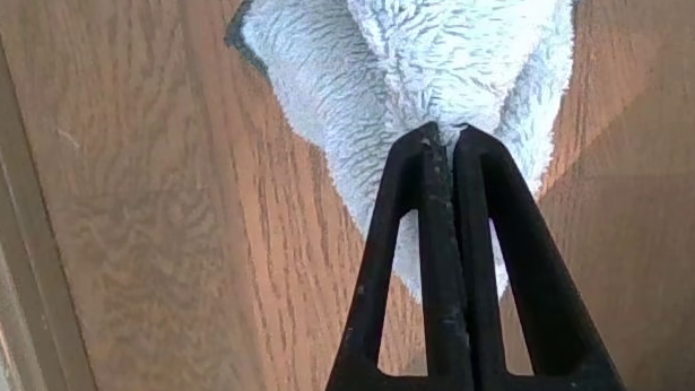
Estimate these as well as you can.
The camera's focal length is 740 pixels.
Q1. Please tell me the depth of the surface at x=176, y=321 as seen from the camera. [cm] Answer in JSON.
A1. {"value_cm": 55.2}

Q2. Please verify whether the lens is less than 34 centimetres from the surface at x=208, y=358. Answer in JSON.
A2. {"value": false}

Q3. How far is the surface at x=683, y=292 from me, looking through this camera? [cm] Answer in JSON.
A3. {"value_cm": 50.8}

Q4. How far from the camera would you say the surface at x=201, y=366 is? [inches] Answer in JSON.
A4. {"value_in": 22.4}

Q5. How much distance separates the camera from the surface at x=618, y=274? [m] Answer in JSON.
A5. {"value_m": 0.504}

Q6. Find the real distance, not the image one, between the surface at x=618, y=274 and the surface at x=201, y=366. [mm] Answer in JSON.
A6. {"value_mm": 316}

